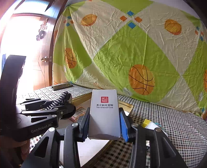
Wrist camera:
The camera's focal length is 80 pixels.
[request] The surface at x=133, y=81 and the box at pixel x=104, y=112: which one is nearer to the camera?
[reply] The closer one is the box at pixel x=104, y=112.
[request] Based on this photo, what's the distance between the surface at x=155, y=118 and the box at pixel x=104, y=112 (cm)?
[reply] Roughly 30.5 centimeters in a straight line.
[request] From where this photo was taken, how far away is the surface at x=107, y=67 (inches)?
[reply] The camera is 17.7 inches from the surface at x=107, y=67.
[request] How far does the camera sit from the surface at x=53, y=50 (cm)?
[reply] It's roughly 60.1 centimeters from the lens.
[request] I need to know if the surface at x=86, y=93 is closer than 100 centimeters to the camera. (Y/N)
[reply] Y
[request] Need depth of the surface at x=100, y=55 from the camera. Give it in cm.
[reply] It's roughly 43.9 centimeters from the lens.
